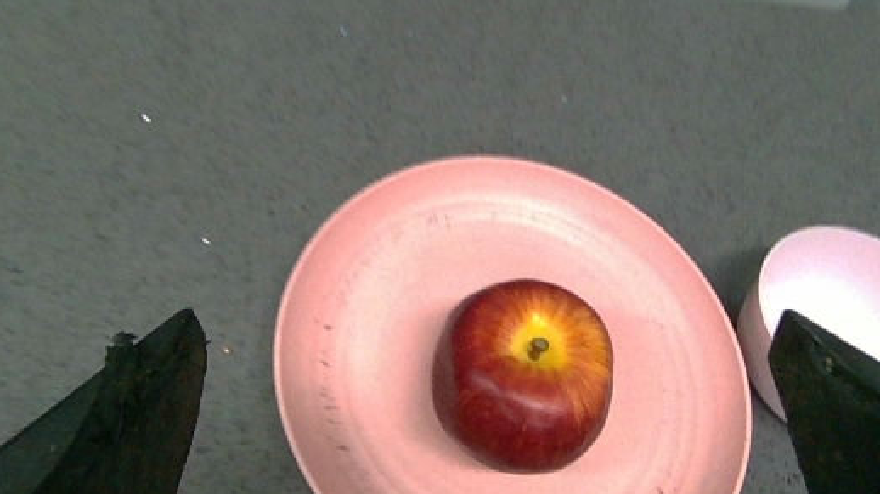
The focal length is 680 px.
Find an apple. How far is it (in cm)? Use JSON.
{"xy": [525, 353], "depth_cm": 27.0}
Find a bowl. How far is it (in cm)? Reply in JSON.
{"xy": [850, 280], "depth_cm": 38.8}
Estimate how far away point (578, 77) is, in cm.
48.9
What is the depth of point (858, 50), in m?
0.563
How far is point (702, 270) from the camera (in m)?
0.401
